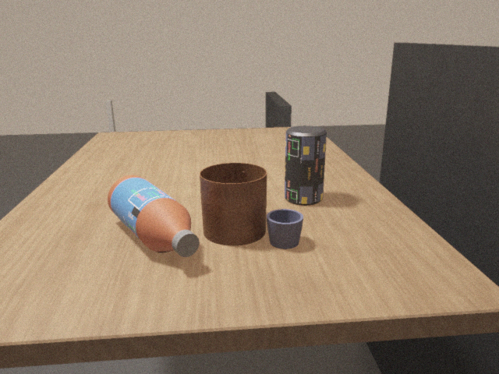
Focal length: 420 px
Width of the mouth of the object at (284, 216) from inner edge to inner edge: 42 millimeters
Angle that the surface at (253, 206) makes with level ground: 89°
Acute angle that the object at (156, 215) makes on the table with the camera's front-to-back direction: 35°
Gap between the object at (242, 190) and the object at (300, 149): 71 millimeters
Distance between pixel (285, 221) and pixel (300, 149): 135 millimeters
